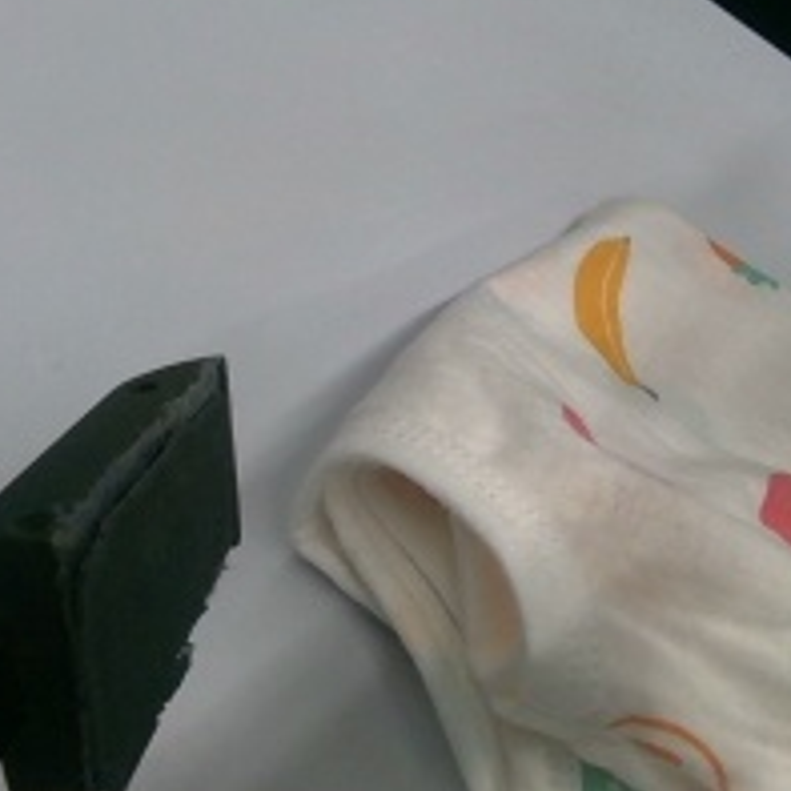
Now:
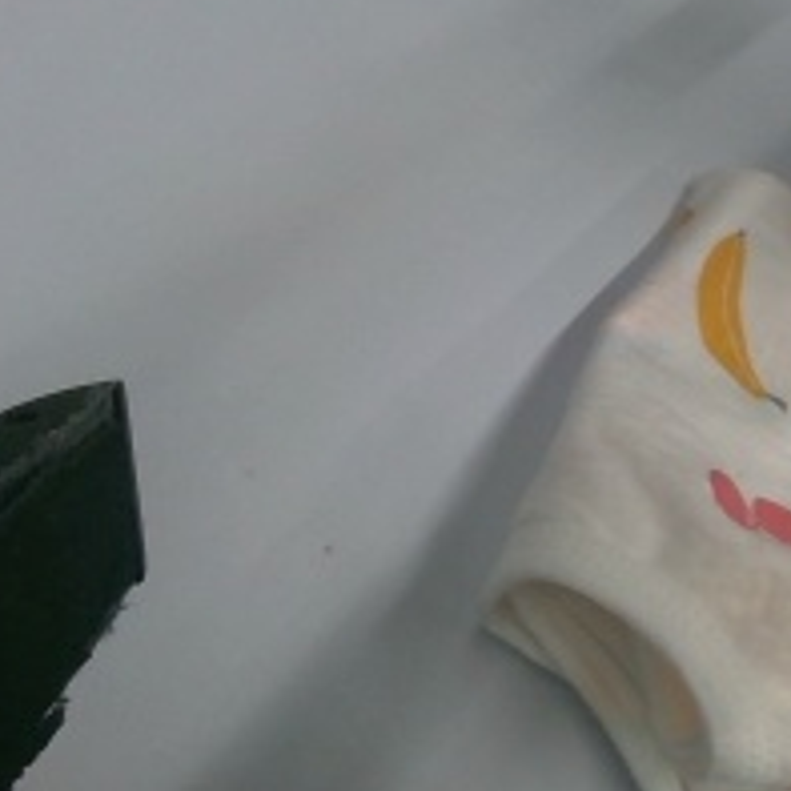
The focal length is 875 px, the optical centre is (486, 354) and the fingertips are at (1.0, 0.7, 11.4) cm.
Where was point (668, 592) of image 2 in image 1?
[500, 484]
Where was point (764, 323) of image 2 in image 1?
[643, 322]
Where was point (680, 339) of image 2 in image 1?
[552, 313]
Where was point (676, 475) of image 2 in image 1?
[524, 389]
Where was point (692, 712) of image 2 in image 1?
[510, 612]
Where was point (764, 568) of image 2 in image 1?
[609, 478]
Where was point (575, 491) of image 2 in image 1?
[414, 388]
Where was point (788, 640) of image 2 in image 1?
[628, 552]
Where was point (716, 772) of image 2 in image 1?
[531, 685]
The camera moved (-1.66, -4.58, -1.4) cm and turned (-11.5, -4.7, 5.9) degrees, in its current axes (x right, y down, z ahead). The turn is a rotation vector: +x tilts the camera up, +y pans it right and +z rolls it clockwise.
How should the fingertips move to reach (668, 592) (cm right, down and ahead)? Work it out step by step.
In image 1: (500, 484)
Lens distortion: small
Without the rotation = (500, 484) rotated by (11.5, 4.7, -5.9) degrees = (576, 302)
Disparity in y = 302 - 592 = -290 px
Pixels from centre = 302 - 354 = -52 px
Depth = (focal length · move down - pixels from centre · move ahead) / disparity = (875 · (-4.58) - (-52) · (-1.4)) / (-290) = (-4007.5 - 72.8) / (-290) = -4080.3 / (-290) = 14.1 cm
Right of the camera = (x - centre x) · depth / focal length = (668 - 486) · 14.1 / 875 = 2.9 cm
Down from the camera = (y - centre y) · depth / focal length = (592 - 354) · 14.1 / 875 = 3.8 cm
From the fingertips = (right, down, depth) - fingertips = (2.9, 3.8, 14.1) - (1.0, 0.7, 11.4) = (1.9, 3.1, 2.7) cm
Is that point where the fingertips would close? no
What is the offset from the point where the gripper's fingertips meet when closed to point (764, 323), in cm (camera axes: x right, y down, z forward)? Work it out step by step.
In image 1: (643, 322)
Lens distortion: small
Without the rotation = (643, 322) rotated by (11.5, 4.7, -5.9) degrees = (711, 119)
Disparity in y = 119 - 323 = -204 px
Pixels from centre = 119 - 354 = -235 px
Depth = (focal length · move down - pixels from centre · move ahead) / disparity = (875 · (-4.58) - (-235) · (-1.4)) / (-204) = (-4007.5 - 329) / (-204) = -4336.5 / (-204) = 21.3 cm
Right of the camera = (x - centre x) · depth / focal length = (764 - 486) · 21.3 / 875 = 6.8 cm
Down from the camera = (y - centre y) · depth / focal length = (323 - 354) · 21.3 / 875 = -0.8 cm
From the fingertips = (right, down, depth) - fingertips = (6.8, -0.8, 21.3) - (1.0, 0.7, 11.4) = (5.8, -1.5, 9.9) cm
Is that point where the fingertips would close? no
